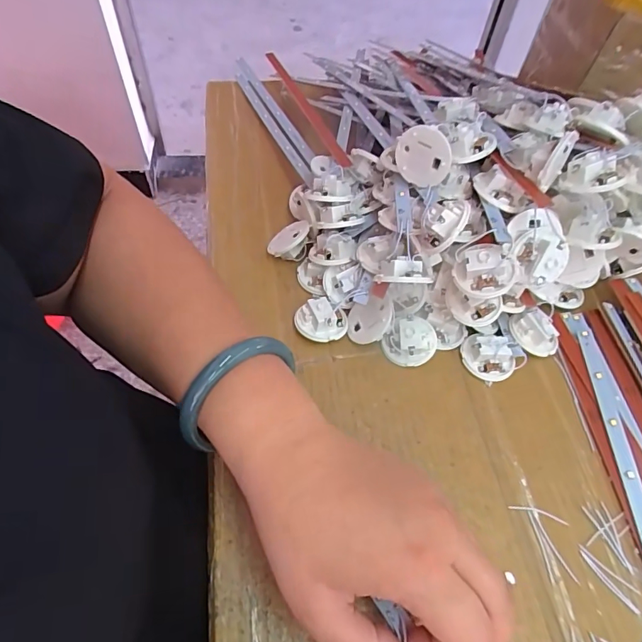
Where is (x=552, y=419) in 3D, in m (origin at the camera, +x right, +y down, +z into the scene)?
(0.157, 0.067, 0.310)

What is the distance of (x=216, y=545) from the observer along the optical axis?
0.840 feet

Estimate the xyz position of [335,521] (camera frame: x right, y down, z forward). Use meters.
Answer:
(0.006, 0.082, 0.187)

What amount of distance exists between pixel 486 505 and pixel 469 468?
0.023 m

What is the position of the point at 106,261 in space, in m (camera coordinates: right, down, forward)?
(-0.111, -0.031, 0.238)

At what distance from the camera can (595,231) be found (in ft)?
0.960

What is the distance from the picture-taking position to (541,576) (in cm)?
25.7

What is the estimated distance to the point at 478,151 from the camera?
30.6cm

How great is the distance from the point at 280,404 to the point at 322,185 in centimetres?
18.3

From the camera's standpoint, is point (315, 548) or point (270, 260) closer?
point (315, 548)

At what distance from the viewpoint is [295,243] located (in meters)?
0.354

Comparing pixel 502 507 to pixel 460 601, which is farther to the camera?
pixel 502 507

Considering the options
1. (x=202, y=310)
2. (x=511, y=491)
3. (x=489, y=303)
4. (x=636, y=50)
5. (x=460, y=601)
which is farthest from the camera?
(x=636, y=50)

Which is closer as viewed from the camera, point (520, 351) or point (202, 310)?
point (202, 310)

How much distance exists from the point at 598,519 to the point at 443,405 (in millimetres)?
110

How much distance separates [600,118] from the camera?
293mm

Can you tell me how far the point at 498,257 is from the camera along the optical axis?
279 mm

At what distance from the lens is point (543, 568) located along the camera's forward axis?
0.259 metres

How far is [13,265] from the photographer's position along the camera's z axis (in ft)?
0.589

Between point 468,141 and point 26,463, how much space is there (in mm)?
323

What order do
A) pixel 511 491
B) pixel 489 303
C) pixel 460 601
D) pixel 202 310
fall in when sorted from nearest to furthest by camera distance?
pixel 460 601 → pixel 202 310 → pixel 511 491 → pixel 489 303

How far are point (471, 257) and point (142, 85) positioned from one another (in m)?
1.479

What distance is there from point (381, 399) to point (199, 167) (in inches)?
57.84
